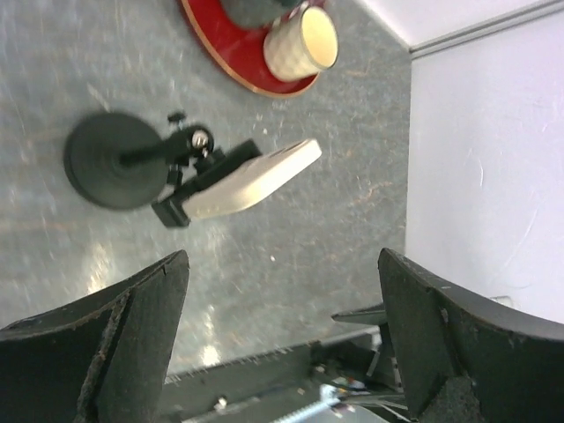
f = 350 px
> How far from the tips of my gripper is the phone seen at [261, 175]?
0.06 m
